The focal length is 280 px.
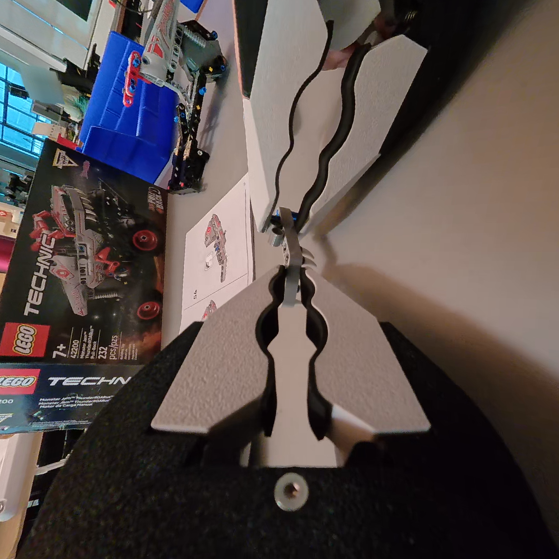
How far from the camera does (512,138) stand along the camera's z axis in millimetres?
111

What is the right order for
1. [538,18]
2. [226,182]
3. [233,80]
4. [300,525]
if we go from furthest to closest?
[233,80], [226,182], [538,18], [300,525]

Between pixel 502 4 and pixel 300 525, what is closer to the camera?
pixel 300 525

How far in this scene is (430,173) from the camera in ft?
0.437

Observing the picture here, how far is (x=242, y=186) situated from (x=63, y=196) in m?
0.219

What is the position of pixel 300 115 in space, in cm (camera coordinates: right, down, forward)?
(1.7, -12.4, 22.5)

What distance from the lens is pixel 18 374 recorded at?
255 millimetres

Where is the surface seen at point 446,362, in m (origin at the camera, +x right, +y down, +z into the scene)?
(0.068, 0.034, 0.108)

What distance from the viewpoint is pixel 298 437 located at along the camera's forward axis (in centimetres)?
15.3

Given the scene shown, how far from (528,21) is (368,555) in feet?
0.618

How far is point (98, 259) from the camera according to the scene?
33.1 centimetres

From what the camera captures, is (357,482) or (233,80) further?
(233,80)

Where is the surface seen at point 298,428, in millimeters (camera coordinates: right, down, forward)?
(11, 87, 155)

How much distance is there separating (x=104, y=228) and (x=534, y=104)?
1.280 ft

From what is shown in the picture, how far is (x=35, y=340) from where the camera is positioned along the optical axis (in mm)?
265

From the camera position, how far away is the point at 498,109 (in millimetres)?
117

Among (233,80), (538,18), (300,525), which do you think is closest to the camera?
(300,525)

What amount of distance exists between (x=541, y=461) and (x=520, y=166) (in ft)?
0.344

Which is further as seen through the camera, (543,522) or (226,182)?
(226,182)

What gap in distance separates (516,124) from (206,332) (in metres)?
0.143

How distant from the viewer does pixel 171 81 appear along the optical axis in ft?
1.092

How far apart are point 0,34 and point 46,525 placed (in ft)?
26.946

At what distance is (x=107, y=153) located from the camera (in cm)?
44.4
